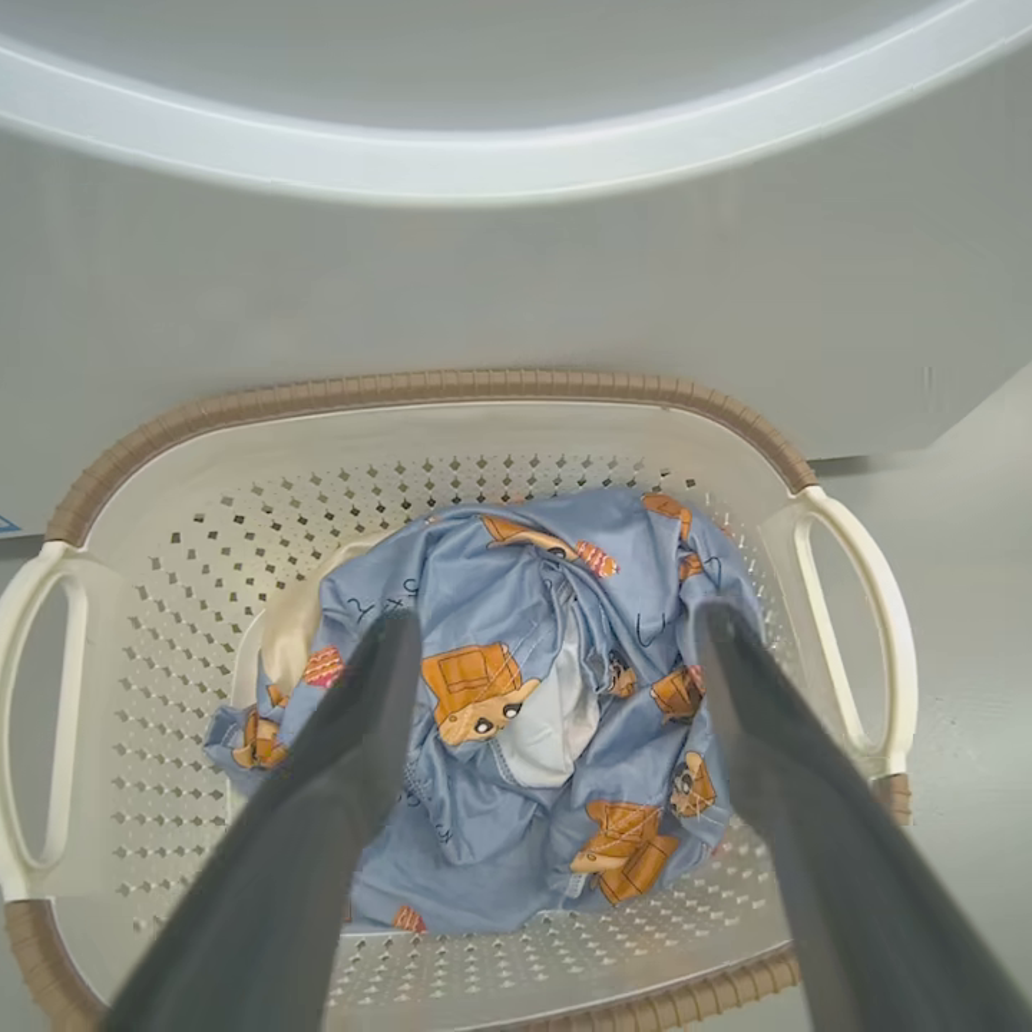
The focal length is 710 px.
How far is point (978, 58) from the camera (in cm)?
17.4
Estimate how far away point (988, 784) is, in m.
0.359
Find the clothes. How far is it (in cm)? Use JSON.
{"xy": [503, 602], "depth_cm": 27.9}
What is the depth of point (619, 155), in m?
0.195
